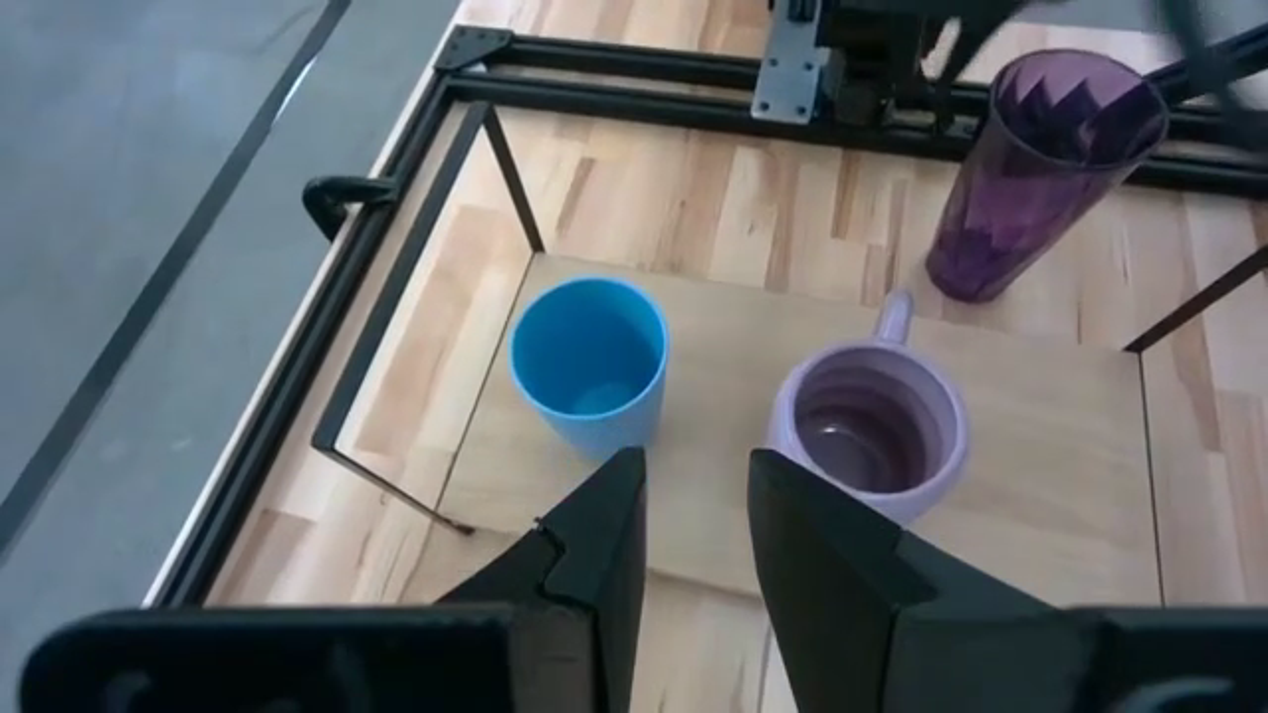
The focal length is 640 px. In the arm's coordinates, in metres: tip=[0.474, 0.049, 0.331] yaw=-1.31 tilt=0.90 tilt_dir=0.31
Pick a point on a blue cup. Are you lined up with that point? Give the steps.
Blue cup: pixel (591, 367)
Going straight down, the gripper lands at: (689, 674)
Error right in the picture ≈ -0.055 m
Error up in the picture ≈ 0.163 m
Picture right, in the arm's axes = (cos(yaw), sin(yaw)) = (cos(-1.31), sin(-1.31)) = (0.258, -0.966)
Picture up, in the arm's axes = (-sin(yaw), cos(yaw)) = (0.966, 0.258)
Move = error right × picture right + error up × picture up = -0.055 × (0.258, -0.966) + 0.163 × (0.966, 0.258) = (0.143, 0.095) m
Goal = tip + move = (0.474, 0.049) + (0.143, 0.095) = (0.617, 0.144) m
Distance to move = √(0.143² + 0.095²) = 0.172 m
Lined up (within 0.02 m)? 0.172 ≥ 0.02, so no
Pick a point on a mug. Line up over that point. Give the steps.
Mug: pixel (868, 428)
Going straight down, the gripper lands at: (689, 674)
Error right in the picture ≈ 0.101 m
Error up in the picture ≈ 0.111 m
Picture right, in the arm's axes = (cos(yaw), sin(yaw)) = (cos(-1.31), sin(-1.31)) = (0.258, -0.966)
Picture up, in the arm's axes = (-sin(yaw), cos(yaw)) = (0.966, 0.258)
Move = error right × picture right + error up × picture up = 0.101 × (0.258, -0.966) + 0.111 × (0.966, 0.258) = (0.133, -0.069) m
Goal = tip + move = (0.474, 0.049) + (0.133, -0.069) = (0.607, -0.020) m
Distance to move = √(0.133² + (-0.069)²) = 0.150 m
Lined up to begin with (within 0.02 m)? 0.150 ≥ 0.02, so no
